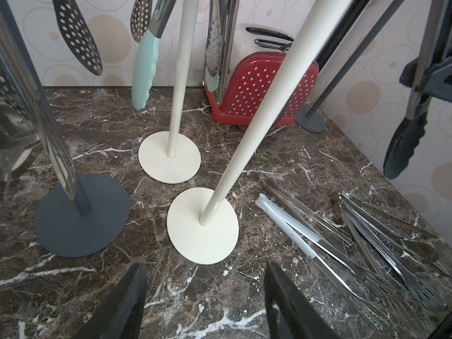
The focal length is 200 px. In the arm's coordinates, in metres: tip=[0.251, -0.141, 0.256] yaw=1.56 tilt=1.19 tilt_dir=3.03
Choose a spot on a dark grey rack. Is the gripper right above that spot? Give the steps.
Dark grey rack: at (83, 214)
Where the gripper would land: (161, 318)
Error right in the picture: about -0.145 m
Error up in the picture: about 0.126 m
Picture right, in the arm's axes = (cos(yaw), sin(yaw)) = (cos(1.56), sin(1.56)) = (0.011, 1.000)
Picture up, in the arm's axes = (-sin(yaw), cos(yaw)) = (-1.000, 0.011)
Move = error right * picture right + error up * picture up = -0.145 * (0.011, 1.000) + 0.126 * (-1.000, 0.011) = (-0.128, -0.144) m
Goal = tip + move = (0.251, -0.141) + (-0.128, -0.144) = (0.123, -0.285) m
Length of the move = sqrt((-0.128)^2 + (-0.144)^2) = 0.193 m
Lined up (within 0.02 m)? 0.193 >= 0.02, so no
